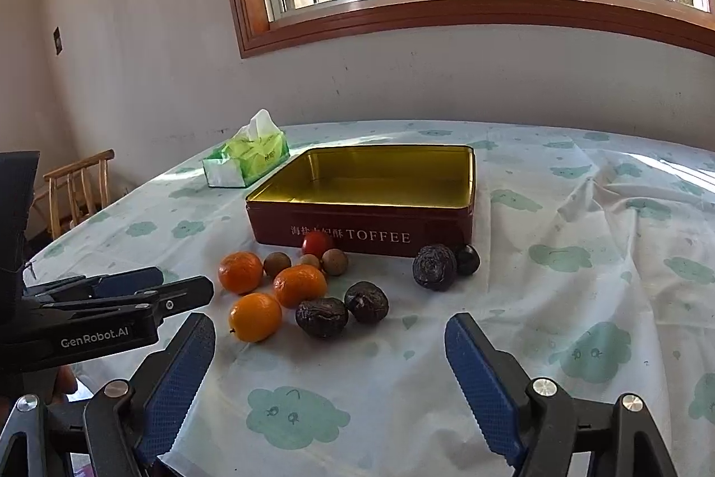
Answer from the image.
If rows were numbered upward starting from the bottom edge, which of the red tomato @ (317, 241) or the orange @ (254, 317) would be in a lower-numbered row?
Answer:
the orange
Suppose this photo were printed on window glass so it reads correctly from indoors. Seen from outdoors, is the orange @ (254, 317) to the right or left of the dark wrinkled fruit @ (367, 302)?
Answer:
right
